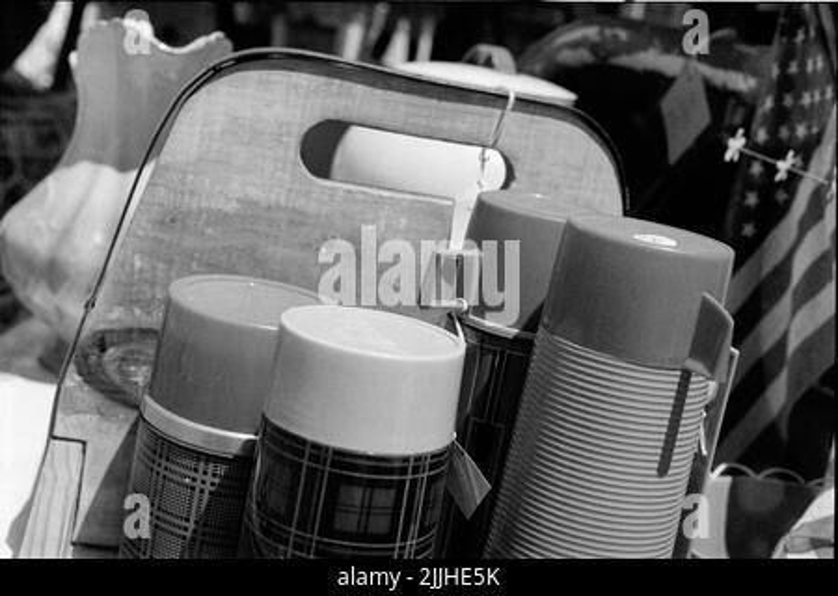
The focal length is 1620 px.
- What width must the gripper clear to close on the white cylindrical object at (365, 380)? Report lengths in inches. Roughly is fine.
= 3
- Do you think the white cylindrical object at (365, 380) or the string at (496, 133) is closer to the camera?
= white cylindrical object
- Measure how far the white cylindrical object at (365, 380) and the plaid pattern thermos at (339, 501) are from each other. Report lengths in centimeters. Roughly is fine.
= 6
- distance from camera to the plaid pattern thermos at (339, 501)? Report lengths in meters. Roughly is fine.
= 0.77
